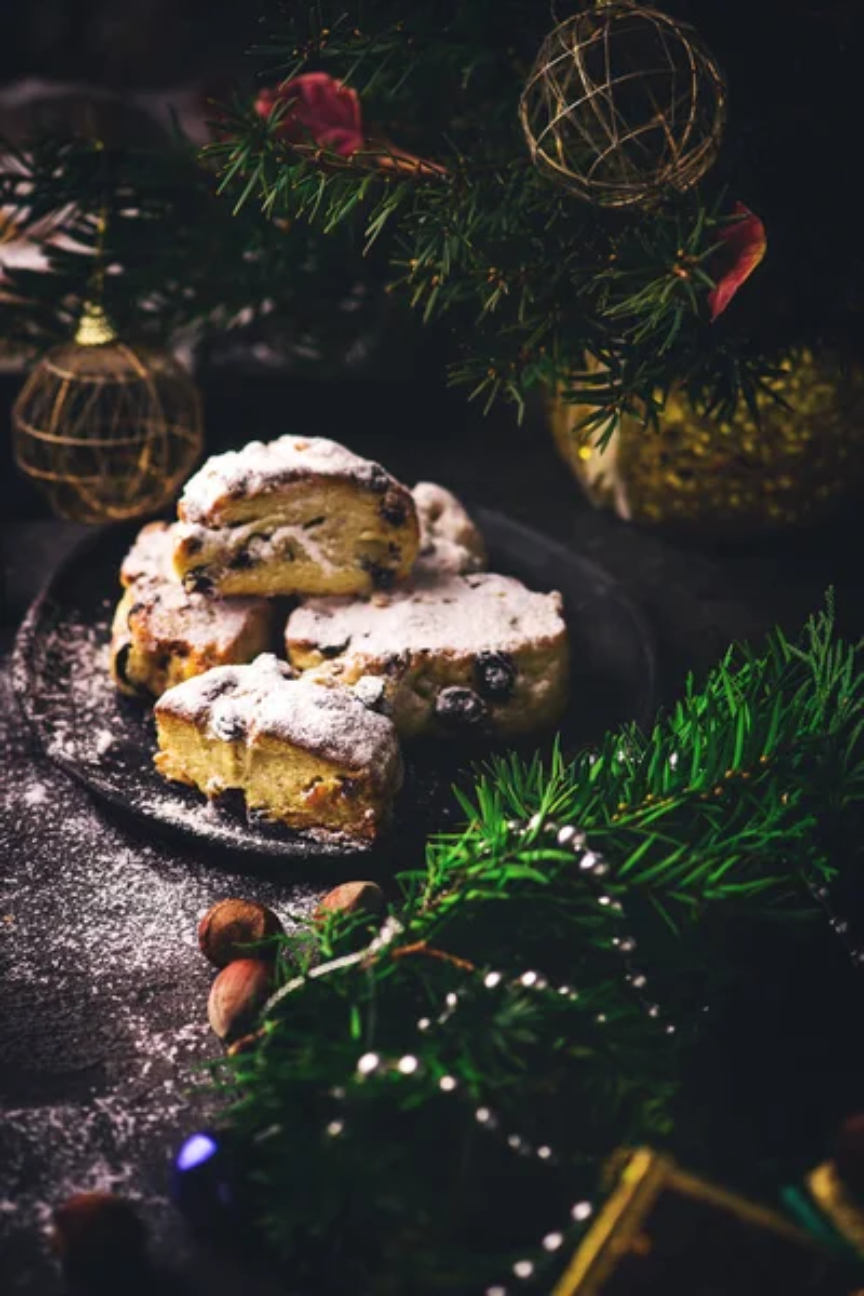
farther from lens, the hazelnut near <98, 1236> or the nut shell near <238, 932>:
The nut shell
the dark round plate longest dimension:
188mm
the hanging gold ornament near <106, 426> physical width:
64mm
